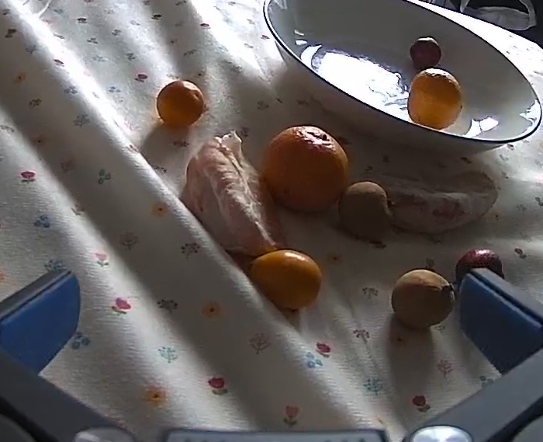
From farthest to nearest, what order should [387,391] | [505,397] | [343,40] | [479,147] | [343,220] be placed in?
[343,40], [479,147], [343,220], [387,391], [505,397]

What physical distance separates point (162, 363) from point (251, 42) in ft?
0.868

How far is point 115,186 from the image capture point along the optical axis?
0.252m

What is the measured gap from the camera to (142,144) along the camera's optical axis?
287 millimetres

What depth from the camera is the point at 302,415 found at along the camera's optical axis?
198 mm

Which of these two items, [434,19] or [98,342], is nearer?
[98,342]

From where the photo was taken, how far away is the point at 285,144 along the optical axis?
26.9 cm

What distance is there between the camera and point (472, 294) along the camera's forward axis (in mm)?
131

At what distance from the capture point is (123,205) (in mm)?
247

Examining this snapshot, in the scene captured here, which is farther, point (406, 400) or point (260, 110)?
point (260, 110)

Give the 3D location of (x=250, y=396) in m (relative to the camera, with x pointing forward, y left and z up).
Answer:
(0.202, 0.008, -0.064)

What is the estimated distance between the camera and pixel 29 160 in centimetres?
25.0

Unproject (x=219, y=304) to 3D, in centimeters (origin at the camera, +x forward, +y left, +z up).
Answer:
(22.3, 2.0, -3.3)

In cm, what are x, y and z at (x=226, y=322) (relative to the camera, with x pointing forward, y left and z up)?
(21.9, 1.7, -3.9)

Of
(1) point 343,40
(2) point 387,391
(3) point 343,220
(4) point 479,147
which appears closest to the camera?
(2) point 387,391

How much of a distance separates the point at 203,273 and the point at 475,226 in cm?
16.2

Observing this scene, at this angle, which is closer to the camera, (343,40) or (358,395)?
(358,395)

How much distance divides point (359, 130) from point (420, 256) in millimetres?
94

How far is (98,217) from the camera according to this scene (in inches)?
9.55

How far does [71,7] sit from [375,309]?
11.44 inches

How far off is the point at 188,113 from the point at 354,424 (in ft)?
0.586

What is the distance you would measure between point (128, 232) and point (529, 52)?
0.502 m

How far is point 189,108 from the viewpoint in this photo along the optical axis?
0.295m
